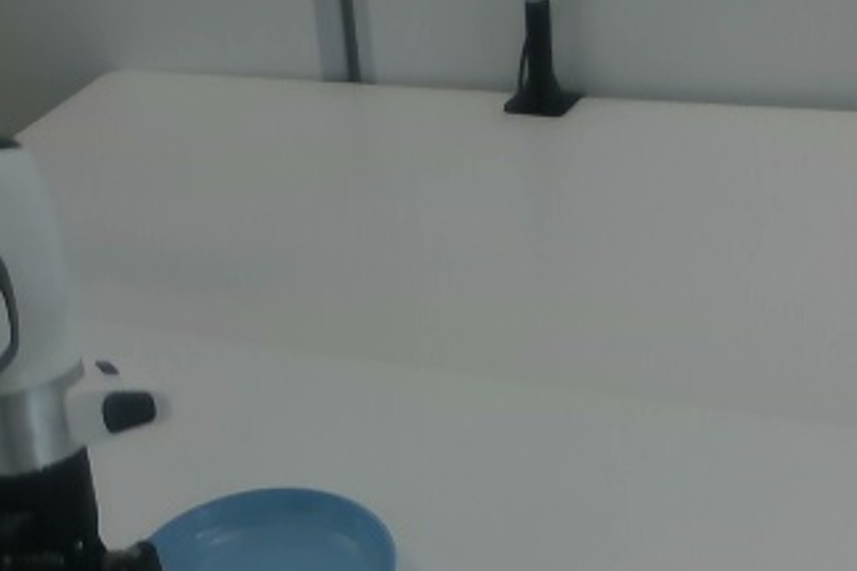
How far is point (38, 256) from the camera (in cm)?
85.6
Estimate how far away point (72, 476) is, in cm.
91.3
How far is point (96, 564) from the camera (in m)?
0.934
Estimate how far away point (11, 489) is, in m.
0.896
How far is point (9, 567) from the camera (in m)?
0.953
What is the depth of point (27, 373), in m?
0.868
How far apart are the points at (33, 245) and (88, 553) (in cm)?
18.8
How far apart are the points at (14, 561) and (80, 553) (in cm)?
4.7
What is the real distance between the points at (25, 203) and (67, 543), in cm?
19.8
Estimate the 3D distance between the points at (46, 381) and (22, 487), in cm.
6.4
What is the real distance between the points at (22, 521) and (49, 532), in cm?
1.6
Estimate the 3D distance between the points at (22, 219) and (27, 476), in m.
0.151
